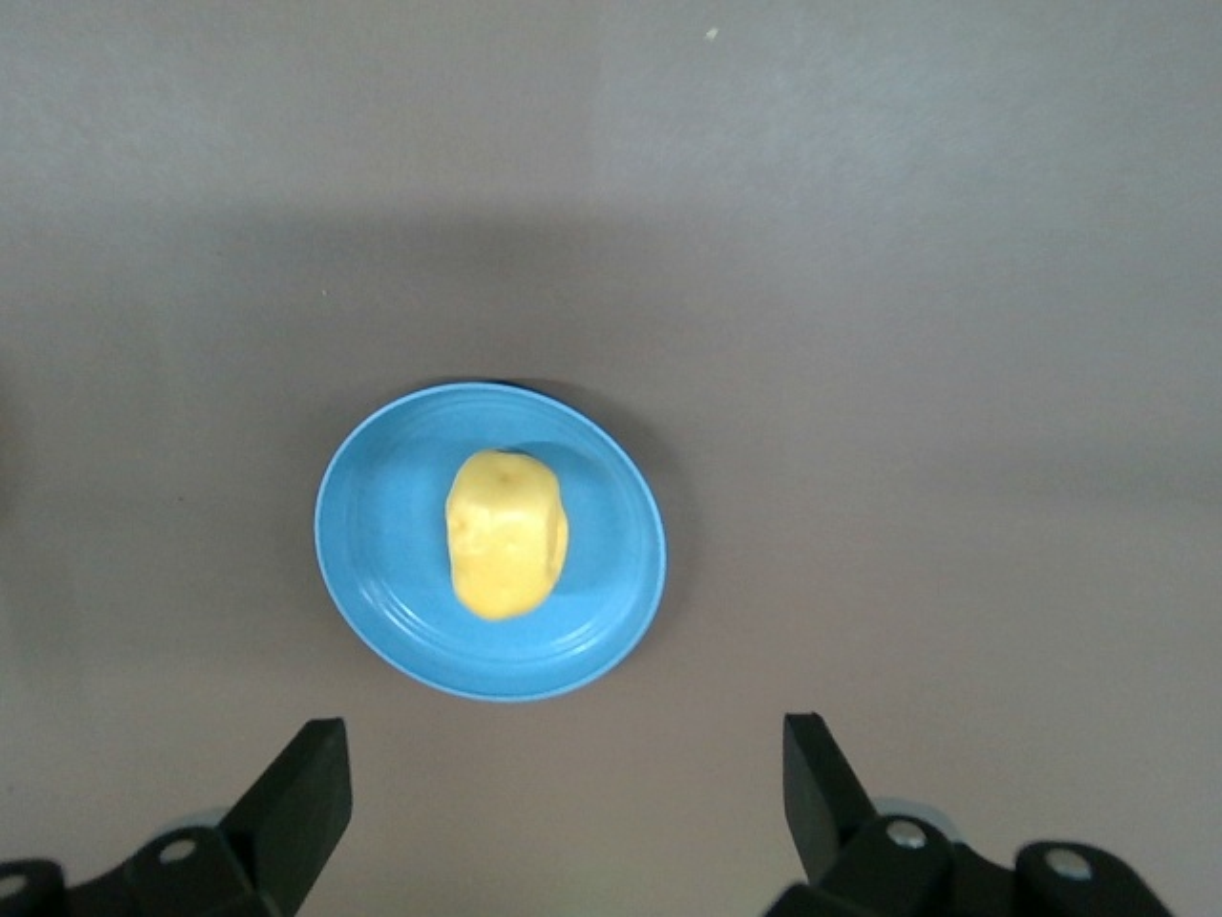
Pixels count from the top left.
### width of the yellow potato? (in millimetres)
Approx. 64 mm.

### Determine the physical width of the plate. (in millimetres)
Approx. 200 mm.

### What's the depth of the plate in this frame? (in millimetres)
Approx. 429 mm.

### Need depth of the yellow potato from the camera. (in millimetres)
Approx. 384 mm.

